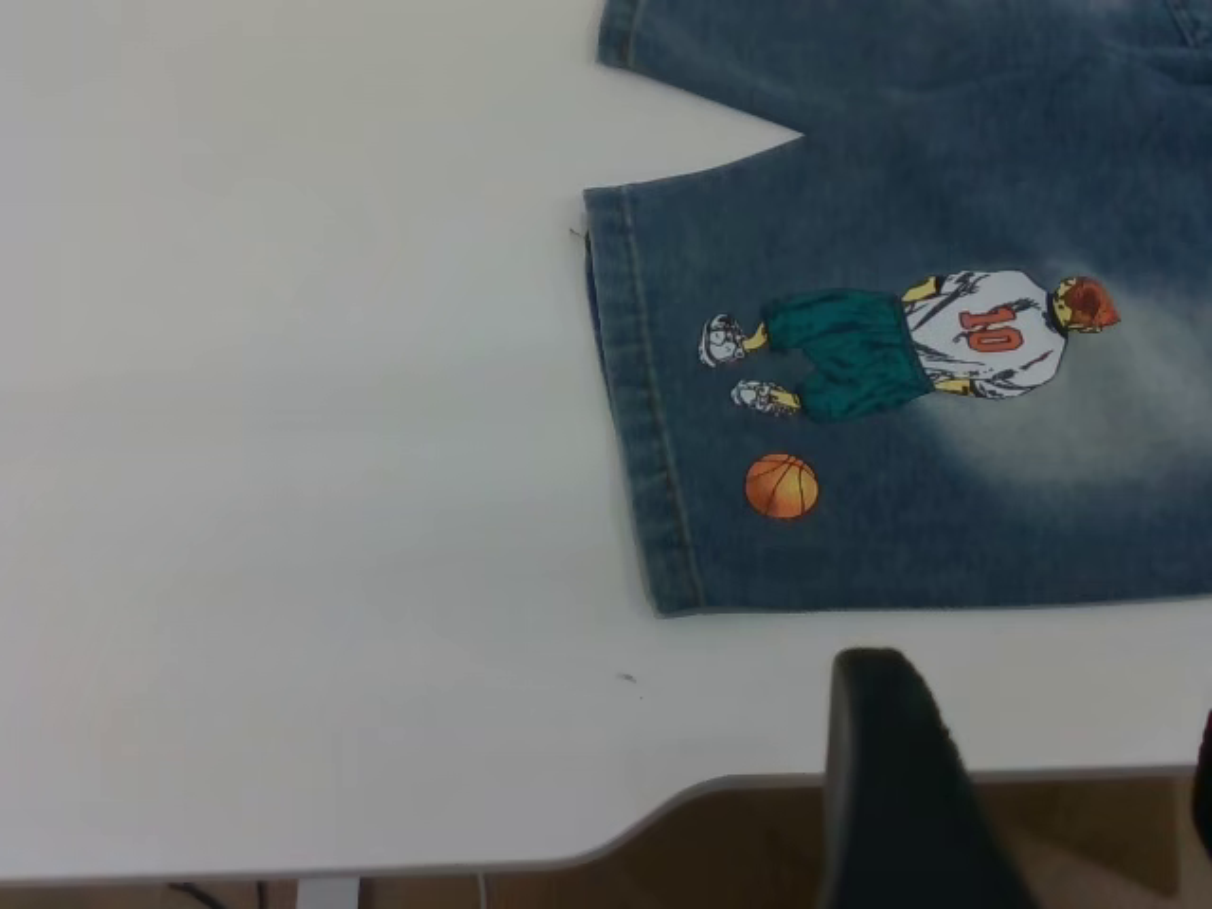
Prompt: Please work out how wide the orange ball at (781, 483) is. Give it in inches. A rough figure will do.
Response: 1 inch.

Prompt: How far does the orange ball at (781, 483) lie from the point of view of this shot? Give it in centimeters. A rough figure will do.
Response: 40 centimeters.

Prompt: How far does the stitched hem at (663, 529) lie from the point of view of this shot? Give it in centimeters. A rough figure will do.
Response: 40 centimeters.

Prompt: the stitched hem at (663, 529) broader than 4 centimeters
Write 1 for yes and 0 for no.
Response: 0

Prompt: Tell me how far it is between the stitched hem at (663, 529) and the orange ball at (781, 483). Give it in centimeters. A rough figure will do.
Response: 4 centimeters.

